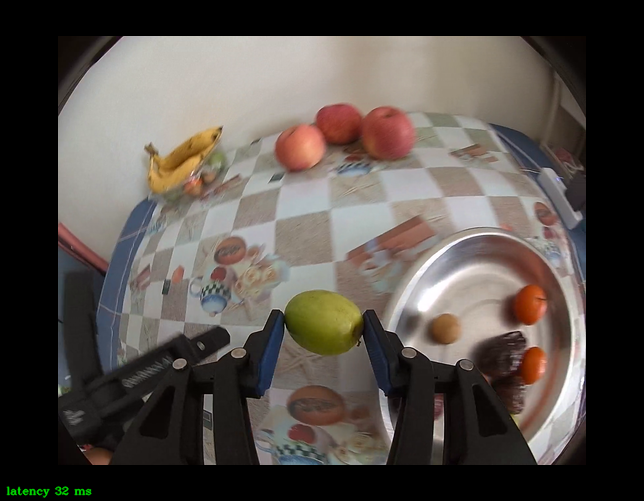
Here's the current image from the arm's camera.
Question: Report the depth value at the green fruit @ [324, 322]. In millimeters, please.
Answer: 105 mm, roughly.

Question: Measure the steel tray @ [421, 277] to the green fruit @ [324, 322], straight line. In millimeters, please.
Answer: ~88 mm

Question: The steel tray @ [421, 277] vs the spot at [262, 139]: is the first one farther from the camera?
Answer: no

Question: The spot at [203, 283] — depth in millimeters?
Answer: Maybe 231 mm.

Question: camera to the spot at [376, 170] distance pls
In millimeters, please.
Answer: 239 mm from the camera.

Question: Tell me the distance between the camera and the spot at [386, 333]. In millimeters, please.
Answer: 91 mm, roughly.

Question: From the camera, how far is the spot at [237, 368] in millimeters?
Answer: Depth: 66 mm.

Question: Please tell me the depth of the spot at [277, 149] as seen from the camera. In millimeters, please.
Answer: Maybe 247 mm.

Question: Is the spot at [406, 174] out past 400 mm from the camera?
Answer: no

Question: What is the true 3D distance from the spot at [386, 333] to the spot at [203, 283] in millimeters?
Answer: approx 231 mm

